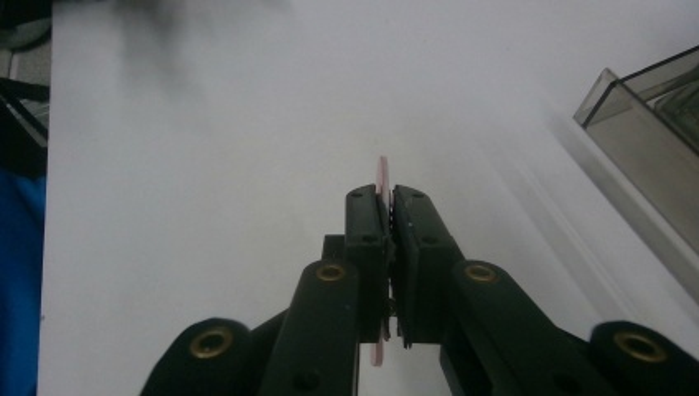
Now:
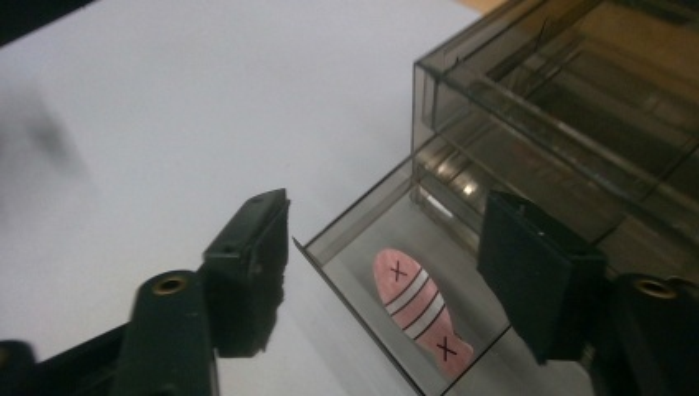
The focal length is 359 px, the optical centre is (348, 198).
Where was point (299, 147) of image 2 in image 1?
[521, 35]
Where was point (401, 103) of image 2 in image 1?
[644, 17]
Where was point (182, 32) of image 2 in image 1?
out of view
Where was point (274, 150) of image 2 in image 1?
[492, 32]
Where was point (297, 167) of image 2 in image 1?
[518, 52]
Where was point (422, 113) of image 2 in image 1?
moved
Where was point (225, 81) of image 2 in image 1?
out of view
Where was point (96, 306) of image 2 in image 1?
[297, 124]
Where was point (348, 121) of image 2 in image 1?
[579, 22]
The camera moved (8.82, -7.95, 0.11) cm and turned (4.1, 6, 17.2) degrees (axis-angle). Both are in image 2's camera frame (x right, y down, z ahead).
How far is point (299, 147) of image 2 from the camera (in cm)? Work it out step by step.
Same point in image 1: (521, 35)
Lens distortion: small
With the camera's turn undone = (521, 35) rotated by (-4.1, -6, -17.2) degrees = (425, 35)
Parallax in x = 425 - 299 = 126 px
Pixels from centre = 425 - 348 = 77 px
Depth = (focal length * move right - pixels from centre * move ahead) / parallax = (359 * 8.82 - 77 * 0.11) / 126 = (3166.38 - 8.47) / 126 = 3157.91 / 126 = 25.1 cm
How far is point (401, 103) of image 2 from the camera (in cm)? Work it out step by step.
Same point in image 1: (644, 17)
Lens distortion: small
With the camera's turn undone = (644, 17) rotated by (-4.1, -6, -17.2) degrees = (522, -7)
Parallax in x = 522 - 401 = 121 px
Pixels from centre = 522 - 348 = 174 px
Depth = (focal length * move right - pixels from centre * move ahead) / parallax = (359 * 8.82 - 174 * 0.11) / 121 = (3166.38 - 19.14) / 121 = 3147.24 / 121 = 26.0 cm
